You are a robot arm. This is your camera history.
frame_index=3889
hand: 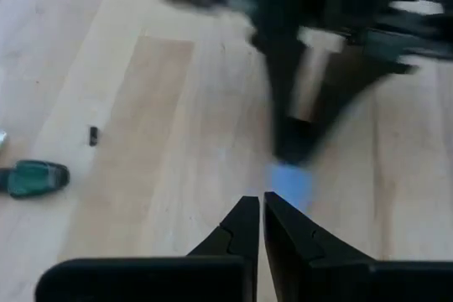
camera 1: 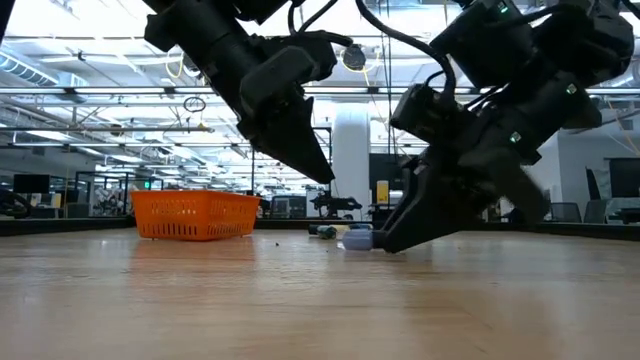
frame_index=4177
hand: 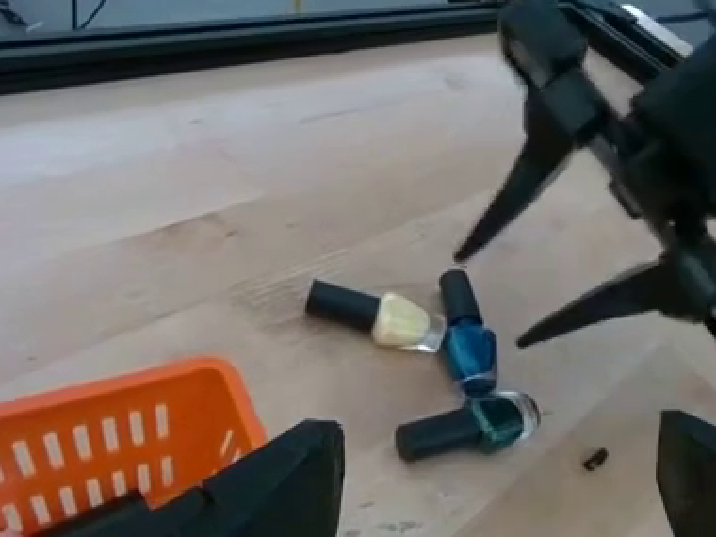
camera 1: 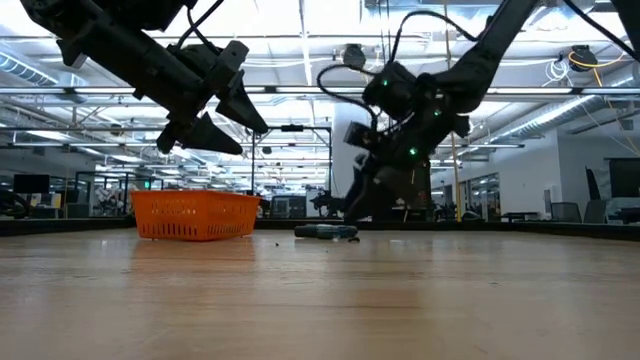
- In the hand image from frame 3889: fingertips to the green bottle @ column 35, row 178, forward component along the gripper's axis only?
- Close to 5.5 cm.
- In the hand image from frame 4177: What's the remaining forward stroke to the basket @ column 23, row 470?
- Estimated 4.3 cm.
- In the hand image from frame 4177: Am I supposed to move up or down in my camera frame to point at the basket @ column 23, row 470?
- Down.
